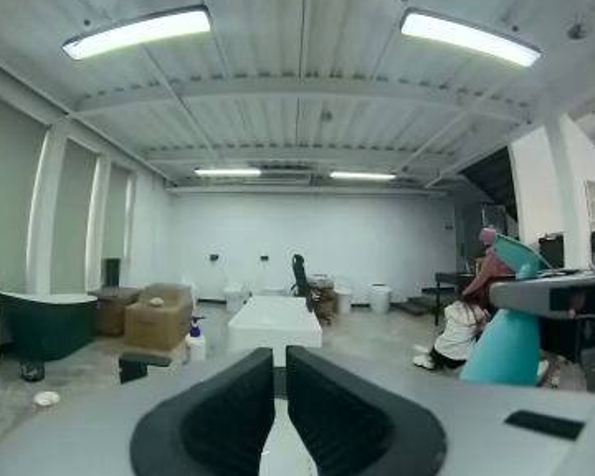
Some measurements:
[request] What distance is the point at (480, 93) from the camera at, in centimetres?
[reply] 219
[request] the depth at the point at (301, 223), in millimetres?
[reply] 4936
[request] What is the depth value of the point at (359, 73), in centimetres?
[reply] 210
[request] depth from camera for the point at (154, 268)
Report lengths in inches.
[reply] 173
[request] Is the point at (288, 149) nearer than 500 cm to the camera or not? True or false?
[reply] True
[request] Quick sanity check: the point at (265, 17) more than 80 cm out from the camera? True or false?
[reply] True
